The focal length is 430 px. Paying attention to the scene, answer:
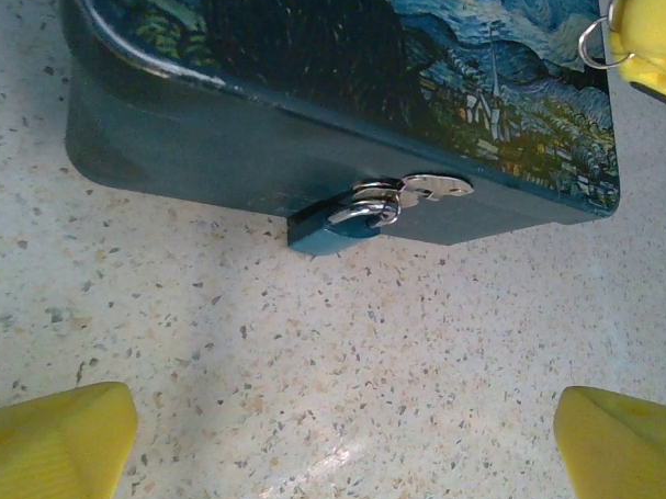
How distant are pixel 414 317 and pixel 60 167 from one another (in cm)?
14.2

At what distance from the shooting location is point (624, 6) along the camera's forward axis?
11.7 cm

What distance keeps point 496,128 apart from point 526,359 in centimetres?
15.9

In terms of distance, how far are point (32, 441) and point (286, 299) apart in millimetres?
95

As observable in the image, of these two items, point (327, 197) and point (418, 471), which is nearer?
point (327, 197)

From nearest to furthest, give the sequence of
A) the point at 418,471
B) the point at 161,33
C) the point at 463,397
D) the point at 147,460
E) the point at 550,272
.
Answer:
the point at 161,33
the point at 147,460
the point at 418,471
the point at 463,397
the point at 550,272

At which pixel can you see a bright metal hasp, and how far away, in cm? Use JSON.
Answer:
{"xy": [435, 186], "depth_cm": 11.4}

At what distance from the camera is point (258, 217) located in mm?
154

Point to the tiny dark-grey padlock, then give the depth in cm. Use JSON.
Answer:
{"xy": [329, 231], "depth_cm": 13.9}

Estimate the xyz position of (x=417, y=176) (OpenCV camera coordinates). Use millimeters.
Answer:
(21, -19, 107)

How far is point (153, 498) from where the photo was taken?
0.122 m

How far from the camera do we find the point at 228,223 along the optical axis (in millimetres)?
147

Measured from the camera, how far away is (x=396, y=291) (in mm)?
185

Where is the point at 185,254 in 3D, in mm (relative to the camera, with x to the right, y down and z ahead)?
(-47, 2, 138)

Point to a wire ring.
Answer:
(583, 45)

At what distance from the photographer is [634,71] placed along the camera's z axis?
132mm

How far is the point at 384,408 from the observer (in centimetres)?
17.2

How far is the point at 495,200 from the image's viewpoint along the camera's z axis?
0.421 feet

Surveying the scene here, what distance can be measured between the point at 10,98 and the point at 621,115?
0.420 m

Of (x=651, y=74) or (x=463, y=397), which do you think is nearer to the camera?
(x=651, y=74)
